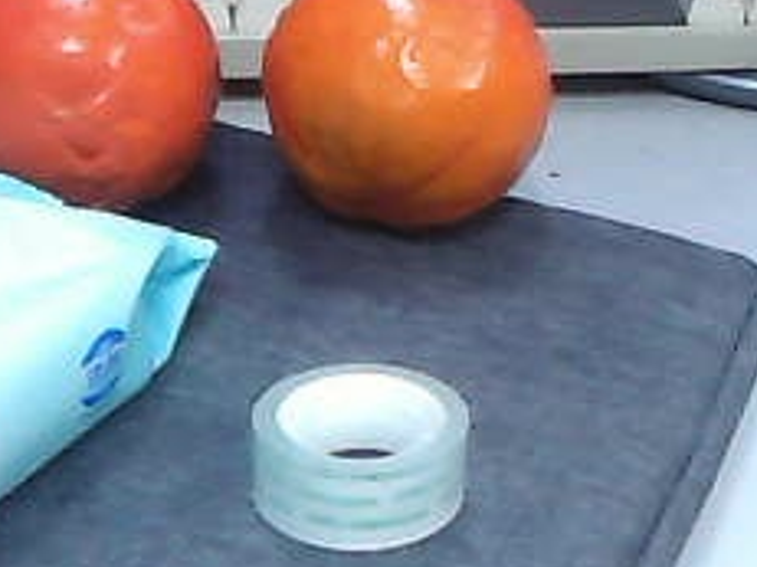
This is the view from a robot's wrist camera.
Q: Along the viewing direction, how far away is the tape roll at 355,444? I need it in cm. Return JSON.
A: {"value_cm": 31.2}
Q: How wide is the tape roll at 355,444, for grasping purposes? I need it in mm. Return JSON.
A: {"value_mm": 44}
